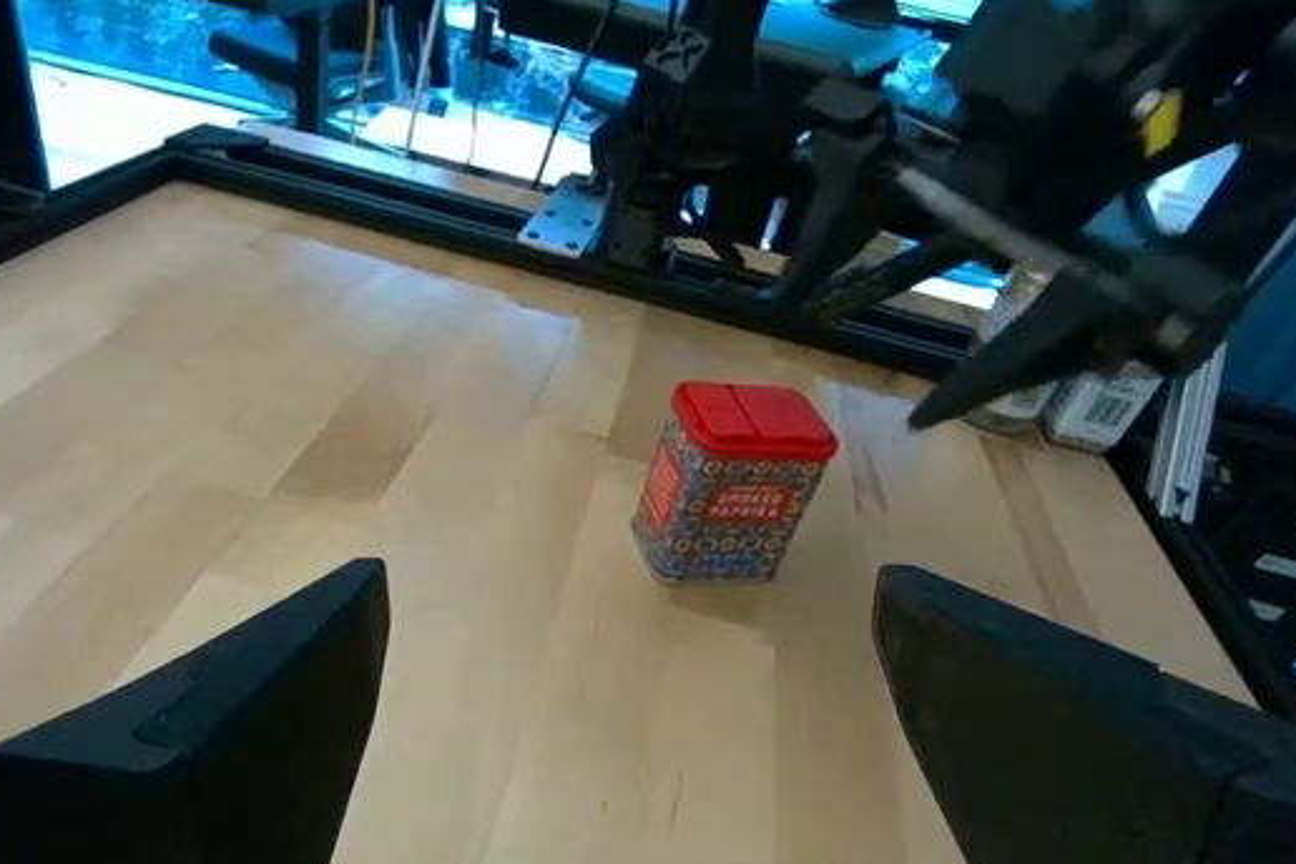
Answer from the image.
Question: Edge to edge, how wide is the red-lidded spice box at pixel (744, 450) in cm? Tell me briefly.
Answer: roughly 6.7cm

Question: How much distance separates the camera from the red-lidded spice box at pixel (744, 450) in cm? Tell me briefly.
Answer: Depth: 32.6cm.

